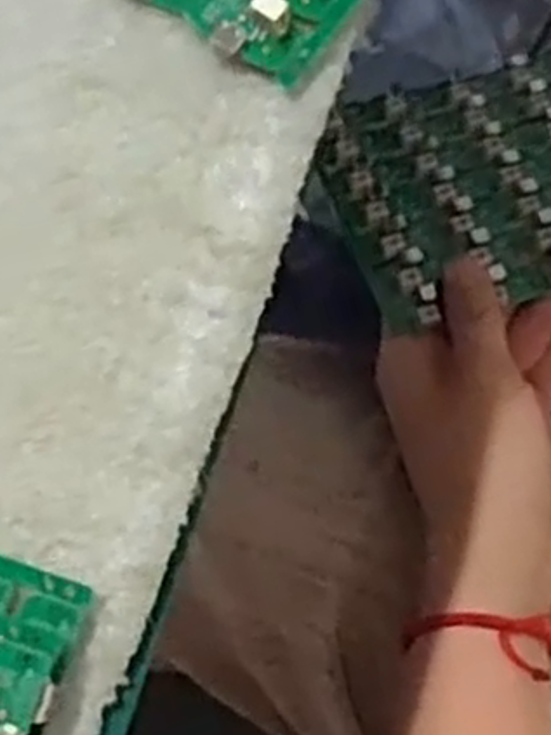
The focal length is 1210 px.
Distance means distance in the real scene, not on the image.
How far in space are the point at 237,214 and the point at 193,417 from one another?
0.05 meters

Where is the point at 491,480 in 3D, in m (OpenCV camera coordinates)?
(0.075, 0.039, 0.421)

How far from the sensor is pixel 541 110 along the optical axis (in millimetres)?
522

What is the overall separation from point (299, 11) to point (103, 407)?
0.11 meters

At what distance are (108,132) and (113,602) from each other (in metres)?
0.11

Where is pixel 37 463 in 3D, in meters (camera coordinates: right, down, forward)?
(-0.054, 0.022, 0.278)

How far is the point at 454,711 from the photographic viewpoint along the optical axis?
39.2 cm

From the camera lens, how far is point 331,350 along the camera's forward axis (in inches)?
18.83

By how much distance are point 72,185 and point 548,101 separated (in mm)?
291

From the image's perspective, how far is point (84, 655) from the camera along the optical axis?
267 millimetres

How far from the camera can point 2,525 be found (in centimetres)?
27.3

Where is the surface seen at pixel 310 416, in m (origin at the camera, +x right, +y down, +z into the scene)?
(0.014, 0.019, 0.473)

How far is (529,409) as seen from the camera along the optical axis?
431 mm

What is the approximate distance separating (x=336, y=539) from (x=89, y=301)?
20.7cm

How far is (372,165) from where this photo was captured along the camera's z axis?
0.50 meters

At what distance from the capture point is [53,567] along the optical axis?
27.1 cm

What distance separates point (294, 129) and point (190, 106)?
0.03m

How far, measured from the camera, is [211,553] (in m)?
0.48
